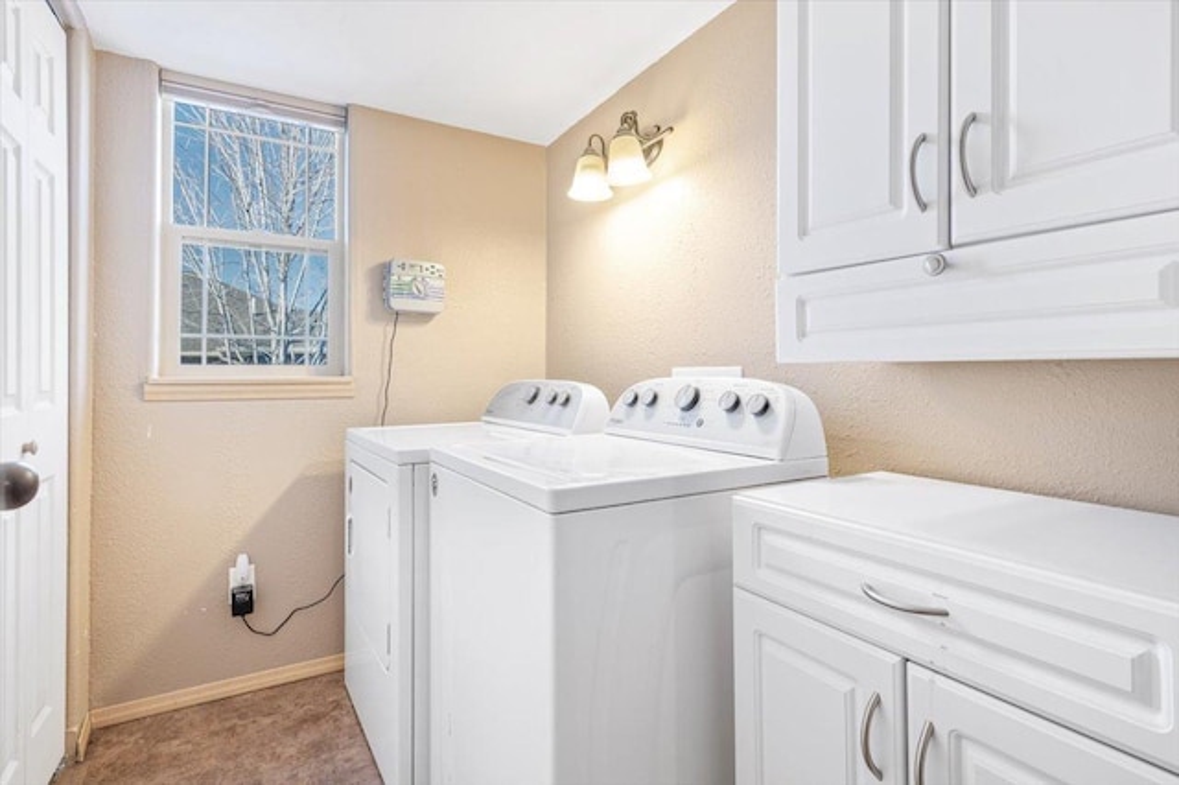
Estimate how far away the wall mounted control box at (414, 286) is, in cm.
237.9
